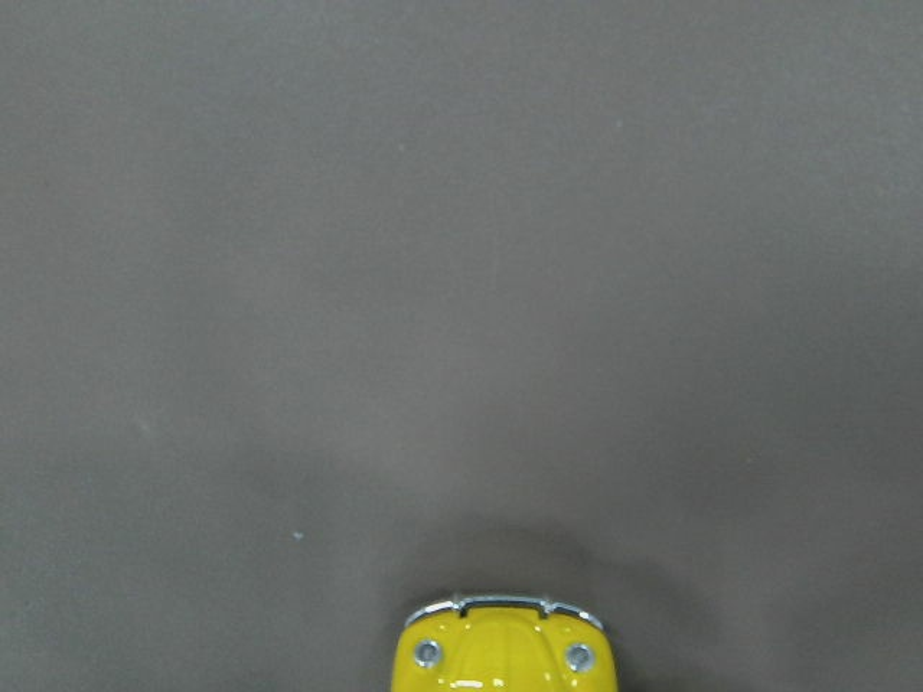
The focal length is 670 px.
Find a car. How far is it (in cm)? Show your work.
Location: (492, 640)
Opposite edges: (398, 642), (609, 642)
Apparent size = 609 − 398 = 211 px
Physical size ≈ 4.5 cm
Depth = focal length × physical size ÷ apparent size = 670 × 4.5 ÷ 211 = 14.3 cm
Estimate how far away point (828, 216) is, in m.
0.146
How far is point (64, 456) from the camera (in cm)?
16.0
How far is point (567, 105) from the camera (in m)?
0.146
